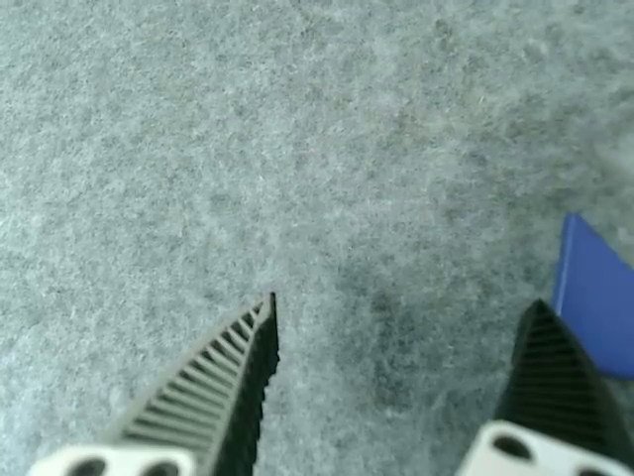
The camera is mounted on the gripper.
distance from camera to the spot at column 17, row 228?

19.2 cm

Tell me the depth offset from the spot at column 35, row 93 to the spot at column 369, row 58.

-3.2 cm

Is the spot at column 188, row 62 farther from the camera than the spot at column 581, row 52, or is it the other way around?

the spot at column 188, row 62

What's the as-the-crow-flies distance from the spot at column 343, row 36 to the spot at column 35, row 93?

14.1 cm

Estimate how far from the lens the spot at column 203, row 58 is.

19.3 cm

